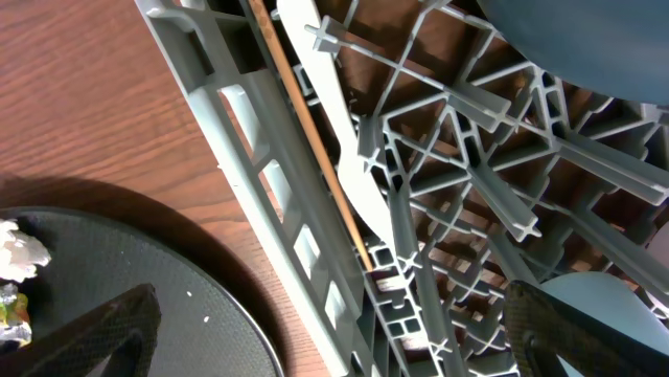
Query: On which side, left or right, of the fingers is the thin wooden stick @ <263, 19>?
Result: left
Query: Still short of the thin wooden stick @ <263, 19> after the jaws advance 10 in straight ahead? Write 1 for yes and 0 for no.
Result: 0
